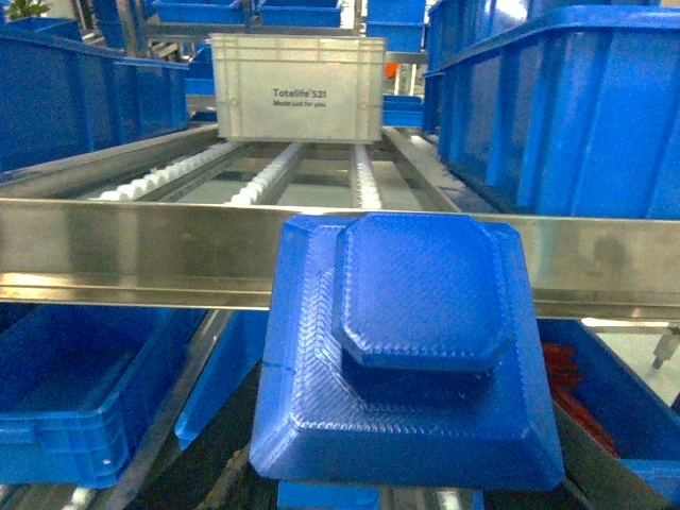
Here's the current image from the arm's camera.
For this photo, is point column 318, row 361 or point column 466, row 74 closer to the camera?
point column 318, row 361
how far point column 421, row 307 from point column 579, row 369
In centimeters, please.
106.9
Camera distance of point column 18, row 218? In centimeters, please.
35.5
